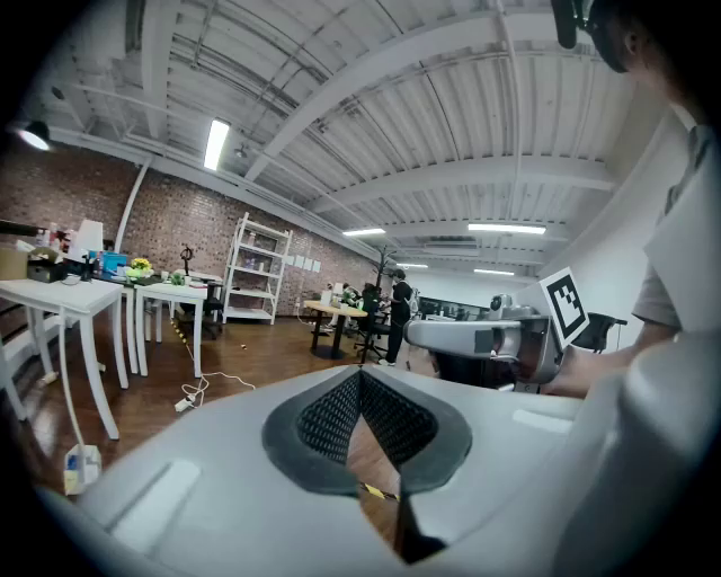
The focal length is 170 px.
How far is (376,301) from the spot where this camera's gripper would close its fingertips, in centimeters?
241.4

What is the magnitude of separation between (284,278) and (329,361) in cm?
256.7

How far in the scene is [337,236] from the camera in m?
5.056

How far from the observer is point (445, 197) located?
9.038ft

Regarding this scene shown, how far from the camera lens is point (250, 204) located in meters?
3.098

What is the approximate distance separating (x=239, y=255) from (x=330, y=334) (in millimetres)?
2595

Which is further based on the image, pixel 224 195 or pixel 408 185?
pixel 224 195

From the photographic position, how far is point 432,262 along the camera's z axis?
564.3 centimetres

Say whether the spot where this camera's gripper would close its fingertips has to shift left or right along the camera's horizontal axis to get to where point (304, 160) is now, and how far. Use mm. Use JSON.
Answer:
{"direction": "left", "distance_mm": 972}

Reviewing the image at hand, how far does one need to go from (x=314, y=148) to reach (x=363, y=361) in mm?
3358

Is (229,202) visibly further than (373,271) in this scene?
No

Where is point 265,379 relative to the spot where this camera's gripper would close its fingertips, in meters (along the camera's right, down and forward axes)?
(-0.996, 0.928, 1.380)

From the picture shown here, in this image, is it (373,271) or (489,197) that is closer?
(489,197)

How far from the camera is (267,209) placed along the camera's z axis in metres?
3.392

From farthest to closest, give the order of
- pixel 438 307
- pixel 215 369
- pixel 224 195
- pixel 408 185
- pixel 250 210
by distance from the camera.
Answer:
pixel 438 307 > pixel 250 210 > pixel 224 195 > pixel 408 185 > pixel 215 369

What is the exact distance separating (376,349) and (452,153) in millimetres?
3331

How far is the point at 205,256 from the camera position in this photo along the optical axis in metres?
2.611

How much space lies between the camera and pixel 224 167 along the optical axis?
2574mm

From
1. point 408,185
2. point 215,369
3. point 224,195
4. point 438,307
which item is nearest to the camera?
point 215,369

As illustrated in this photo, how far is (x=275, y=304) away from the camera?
3.318m

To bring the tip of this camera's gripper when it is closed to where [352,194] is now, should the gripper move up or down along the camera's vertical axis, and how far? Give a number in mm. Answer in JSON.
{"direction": "up", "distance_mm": 1762}

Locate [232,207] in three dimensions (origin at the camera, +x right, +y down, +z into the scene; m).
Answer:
(-2.642, -1.565, 2.851)

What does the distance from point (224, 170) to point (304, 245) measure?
2.532 meters

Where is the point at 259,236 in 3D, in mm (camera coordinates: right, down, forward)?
(-2250, -1062, 3387)

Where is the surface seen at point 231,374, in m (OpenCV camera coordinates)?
(-1.295, 0.907, 1.345)

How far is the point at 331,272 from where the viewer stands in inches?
204.09

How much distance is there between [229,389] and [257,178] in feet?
13.013
